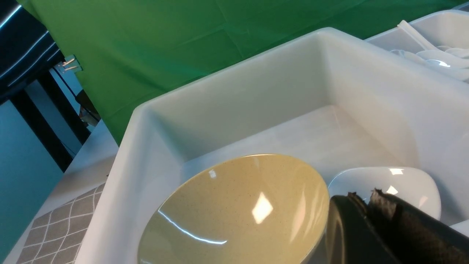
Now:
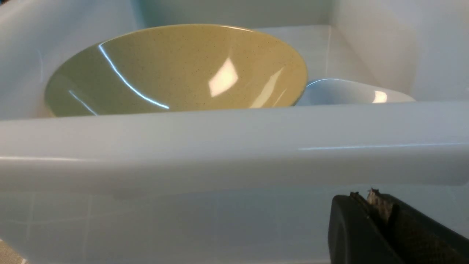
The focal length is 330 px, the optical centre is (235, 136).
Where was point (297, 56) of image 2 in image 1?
[314, 172]
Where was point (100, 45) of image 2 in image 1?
[159, 210]
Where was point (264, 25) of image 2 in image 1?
[276, 123]
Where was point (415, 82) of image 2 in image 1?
[420, 155]
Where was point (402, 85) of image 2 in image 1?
[411, 157]
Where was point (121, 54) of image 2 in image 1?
[177, 207]
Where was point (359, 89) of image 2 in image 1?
[376, 172]
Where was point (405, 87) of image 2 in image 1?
[414, 159]
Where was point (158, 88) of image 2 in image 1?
[212, 224]
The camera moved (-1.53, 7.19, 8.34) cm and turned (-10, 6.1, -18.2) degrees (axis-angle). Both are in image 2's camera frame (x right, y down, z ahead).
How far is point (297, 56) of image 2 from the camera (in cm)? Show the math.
In image 1: (314, 172)
Lens distortion: small
Without the rotation = (314, 172) rotated by (10, -6.1, 18.2) degrees = (272, 132)
Parallax in y = 132 - 56 = 76 px
Pixels from centre = 132 - 136 = -4 px
Depth = (focal length · move down - pixels from centre · move ahead) / parallax = (330 · 7.19 - (-4) · 8.34) / 76 = (2372.7 - (-33.36)) / 76 = 2406.06 / 76 = 31.7 cm
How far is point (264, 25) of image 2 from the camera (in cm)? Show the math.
In image 1: (276, 123)
Lens distortion: small
Without the rotation = (276, 123) rotated by (10, -6.1, 18.2) degrees = (253, 74)
Parallax in y = 74 - 25 = 49 px
Pixels from centre = 74 - 136 = -62 px
Depth = (focal length · move down - pixels from centre · move ahead) / parallax = (330 · 7.19 - (-62) · 8.34) / 49 = (2372.7 - (-517.08)) / 49 = 2889.78 / 49 = 59.0 cm
